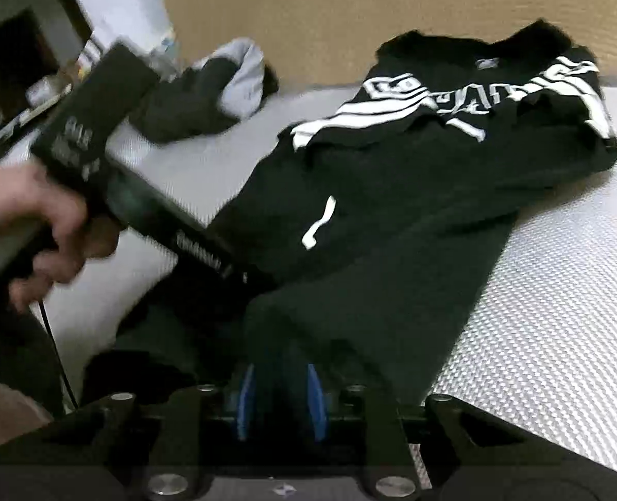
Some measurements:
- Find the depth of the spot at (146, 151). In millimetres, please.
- Roughly 717 millimetres.
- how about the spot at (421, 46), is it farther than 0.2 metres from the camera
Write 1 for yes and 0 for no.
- 1
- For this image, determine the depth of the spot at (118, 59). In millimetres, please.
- Roughly 169 millimetres.
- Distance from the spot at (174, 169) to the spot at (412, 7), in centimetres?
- Roughly 45.8 centimetres.
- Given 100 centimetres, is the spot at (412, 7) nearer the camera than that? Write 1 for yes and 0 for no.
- 1
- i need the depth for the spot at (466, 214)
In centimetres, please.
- Roughly 26.4 centimetres.
